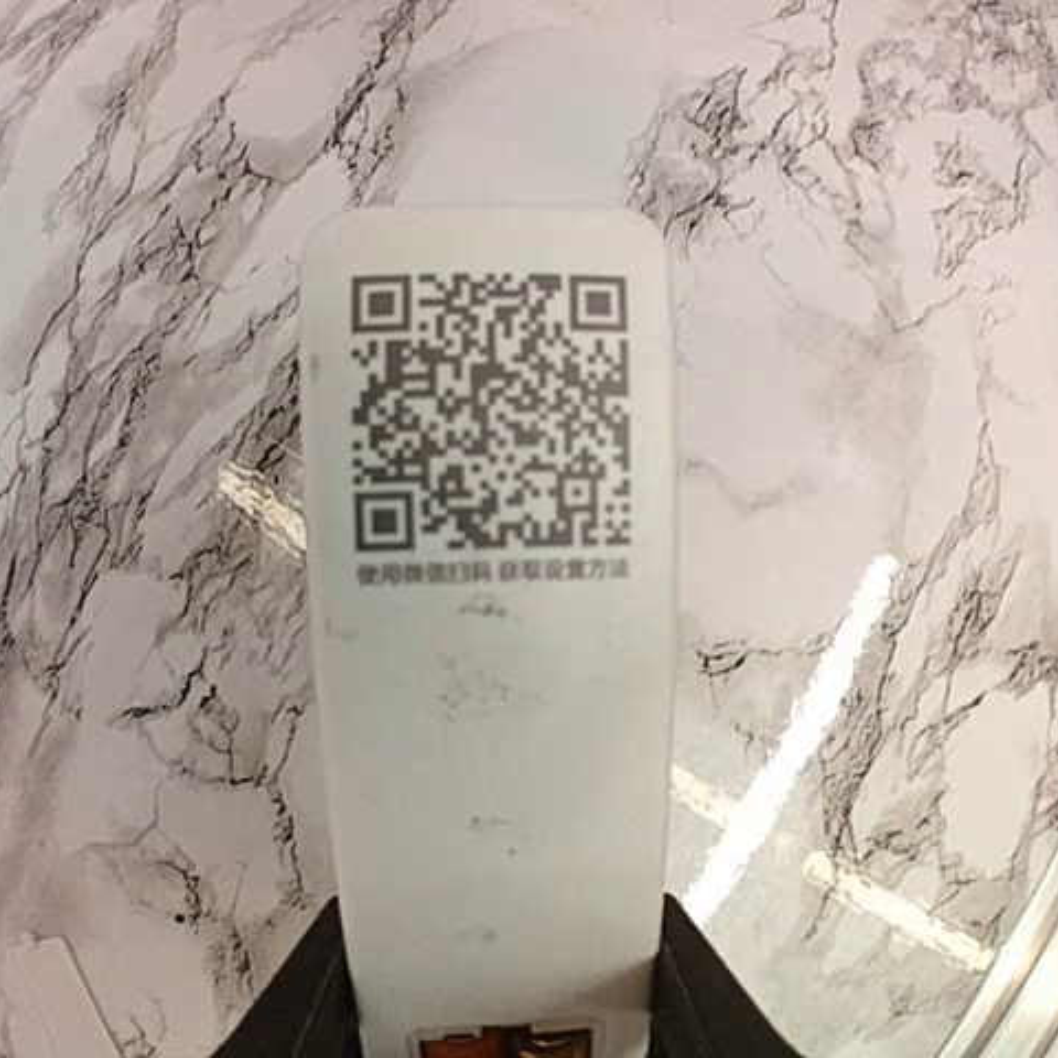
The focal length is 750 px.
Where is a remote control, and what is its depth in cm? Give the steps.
Pixel: (488, 662)
Opposite edges: (314, 633), (675, 628)
Size in the image = sqrt((675 - 314)**2 + (633 - 628)**2) = 361 px
True size ~ 3.4 cm
Depth = focal length * true size / size in the image = 750 * 3.4 / 361 = 7.1 cm
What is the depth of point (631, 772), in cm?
7.1
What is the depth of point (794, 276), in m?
0.201
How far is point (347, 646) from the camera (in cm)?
6.7
